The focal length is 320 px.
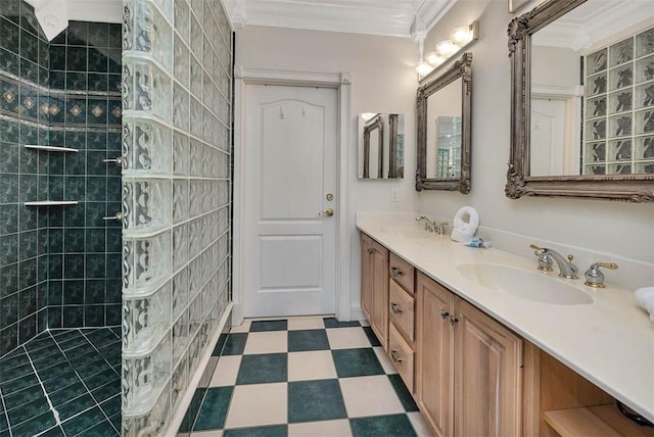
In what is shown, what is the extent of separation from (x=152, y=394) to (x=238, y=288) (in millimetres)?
1574

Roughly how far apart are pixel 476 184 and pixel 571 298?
97 centimetres

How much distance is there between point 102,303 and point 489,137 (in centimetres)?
302

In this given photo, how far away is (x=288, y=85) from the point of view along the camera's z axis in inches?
106

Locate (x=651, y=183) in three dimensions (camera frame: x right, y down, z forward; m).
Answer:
(1.00, -0.11, 0.99)

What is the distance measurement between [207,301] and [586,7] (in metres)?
2.21

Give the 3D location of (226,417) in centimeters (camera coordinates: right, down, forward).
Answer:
(-50, 98, 159)

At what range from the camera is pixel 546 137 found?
1.42 meters

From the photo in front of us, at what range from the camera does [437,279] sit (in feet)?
3.88

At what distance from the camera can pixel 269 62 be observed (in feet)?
8.50

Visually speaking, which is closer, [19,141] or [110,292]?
[19,141]

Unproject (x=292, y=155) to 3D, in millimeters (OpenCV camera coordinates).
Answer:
(-292, -536, 2754)

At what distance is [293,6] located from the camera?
2527mm

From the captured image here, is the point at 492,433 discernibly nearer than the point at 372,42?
Yes

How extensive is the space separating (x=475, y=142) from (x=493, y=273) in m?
0.92

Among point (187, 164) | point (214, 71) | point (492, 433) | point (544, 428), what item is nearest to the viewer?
point (544, 428)

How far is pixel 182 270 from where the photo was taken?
136 cm

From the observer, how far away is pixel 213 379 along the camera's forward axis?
191 centimetres

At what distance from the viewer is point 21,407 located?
1.62 m

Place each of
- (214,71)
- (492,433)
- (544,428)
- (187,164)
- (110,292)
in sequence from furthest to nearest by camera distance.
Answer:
(110,292) > (214,71) > (187,164) > (492,433) > (544,428)

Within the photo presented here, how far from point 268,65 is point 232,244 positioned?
147 cm

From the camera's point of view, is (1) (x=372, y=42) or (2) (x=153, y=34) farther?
(1) (x=372, y=42)

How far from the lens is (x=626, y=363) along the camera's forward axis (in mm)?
620
